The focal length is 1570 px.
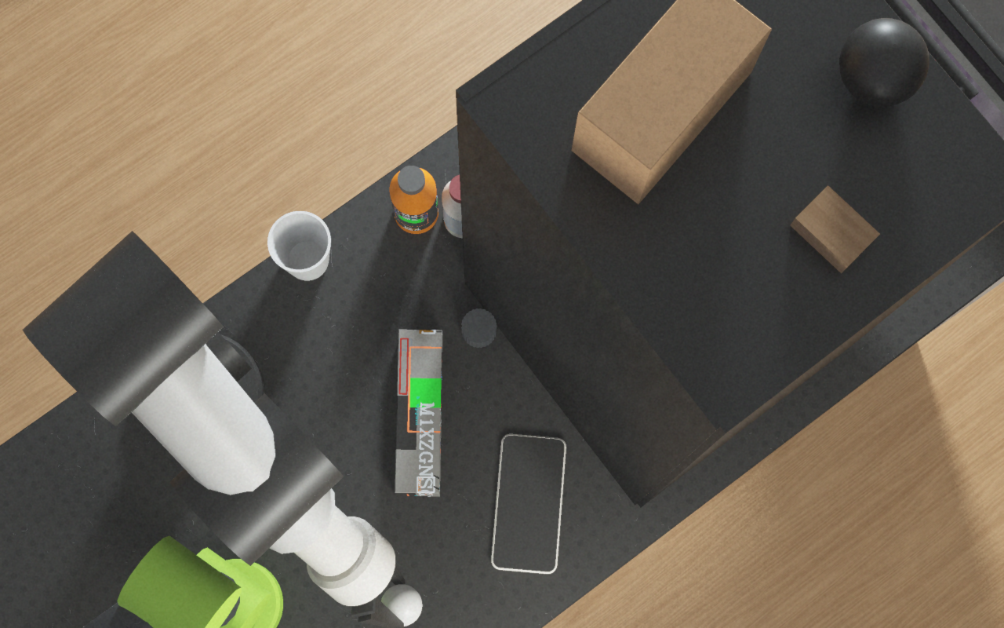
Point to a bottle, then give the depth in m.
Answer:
[414, 199], 1.753 m

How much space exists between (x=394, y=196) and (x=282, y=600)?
470mm

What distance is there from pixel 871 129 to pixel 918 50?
77 millimetres

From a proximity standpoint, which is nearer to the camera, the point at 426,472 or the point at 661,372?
the point at 661,372

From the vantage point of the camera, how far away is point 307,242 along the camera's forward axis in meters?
1.854

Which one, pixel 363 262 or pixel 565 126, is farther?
pixel 363 262

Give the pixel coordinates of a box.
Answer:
(419, 413)

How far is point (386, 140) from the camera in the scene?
2.781 meters

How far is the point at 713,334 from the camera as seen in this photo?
1189 mm

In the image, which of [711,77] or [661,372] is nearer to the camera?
[711,77]

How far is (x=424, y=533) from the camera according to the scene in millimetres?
1790

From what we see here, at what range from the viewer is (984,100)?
1.410 metres

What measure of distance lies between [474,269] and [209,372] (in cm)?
48.5

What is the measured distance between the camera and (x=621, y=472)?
1.725 meters

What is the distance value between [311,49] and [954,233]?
5.891 ft

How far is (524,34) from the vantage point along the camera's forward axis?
2.826m

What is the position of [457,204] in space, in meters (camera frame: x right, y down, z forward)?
(-0.049, -0.122, 1.756)

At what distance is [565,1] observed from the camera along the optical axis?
284.0 centimetres

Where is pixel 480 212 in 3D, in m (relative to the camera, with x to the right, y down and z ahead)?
(-0.020, -0.094, 1.455)
